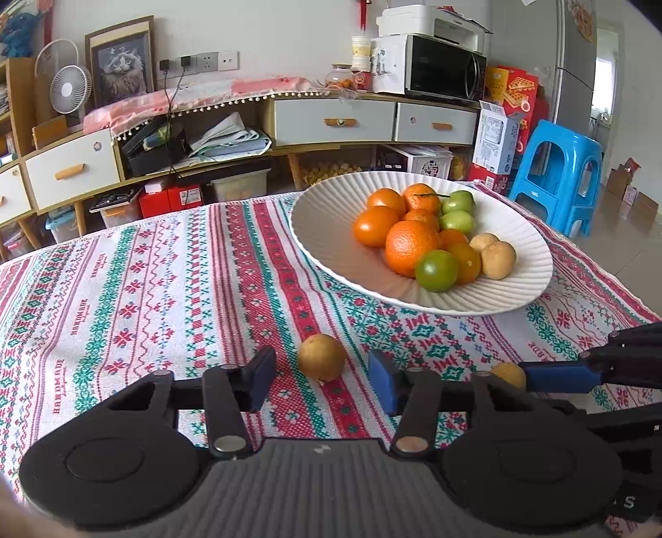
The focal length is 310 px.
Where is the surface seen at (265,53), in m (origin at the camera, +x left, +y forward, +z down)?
(0.229, 0.991, -0.940)

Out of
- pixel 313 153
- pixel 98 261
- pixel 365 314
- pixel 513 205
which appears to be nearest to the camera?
pixel 365 314

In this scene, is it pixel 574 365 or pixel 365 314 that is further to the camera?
pixel 365 314

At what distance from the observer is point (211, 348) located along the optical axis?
169 millimetres

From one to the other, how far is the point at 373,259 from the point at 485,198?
15.1 centimetres

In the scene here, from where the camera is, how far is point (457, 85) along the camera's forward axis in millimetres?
1021

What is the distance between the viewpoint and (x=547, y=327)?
18.5 centimetres

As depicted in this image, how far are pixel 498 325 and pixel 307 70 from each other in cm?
128.9

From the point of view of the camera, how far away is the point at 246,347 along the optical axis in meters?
0.173

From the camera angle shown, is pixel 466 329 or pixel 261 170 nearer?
pixel 466 329

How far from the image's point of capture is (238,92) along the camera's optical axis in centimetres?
84.6

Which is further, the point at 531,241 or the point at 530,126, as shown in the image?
the point at 530,126

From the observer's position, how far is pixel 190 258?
0.239 meters

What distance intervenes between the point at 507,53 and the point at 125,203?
1.970m

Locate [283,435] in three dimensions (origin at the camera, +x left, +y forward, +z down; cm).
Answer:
(1.9, 13.5, 7.3)

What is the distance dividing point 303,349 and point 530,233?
0.216m

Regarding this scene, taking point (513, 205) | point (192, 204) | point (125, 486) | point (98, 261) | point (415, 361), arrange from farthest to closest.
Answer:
point (192, 204) > point (513, 205) > point (98, 261) > point (415, 361) > point (125, 486)

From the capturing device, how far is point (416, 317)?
0.197 metres

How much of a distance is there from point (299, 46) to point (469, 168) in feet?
3.219

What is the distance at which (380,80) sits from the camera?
3.566ft

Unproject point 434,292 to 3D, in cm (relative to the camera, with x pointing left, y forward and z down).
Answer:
(-7.2, 18.8, 0.6)

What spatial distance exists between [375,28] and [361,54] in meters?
0.176

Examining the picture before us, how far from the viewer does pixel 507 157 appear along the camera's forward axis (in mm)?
1144
